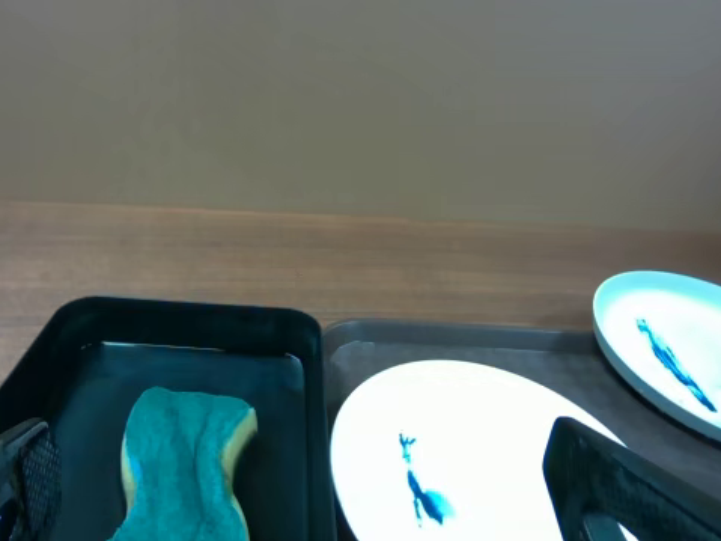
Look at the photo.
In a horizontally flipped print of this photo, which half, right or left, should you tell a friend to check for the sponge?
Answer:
Right
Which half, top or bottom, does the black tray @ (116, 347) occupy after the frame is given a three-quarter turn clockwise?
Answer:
Bottom
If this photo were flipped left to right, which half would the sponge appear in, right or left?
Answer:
Right
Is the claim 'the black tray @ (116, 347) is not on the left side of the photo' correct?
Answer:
No
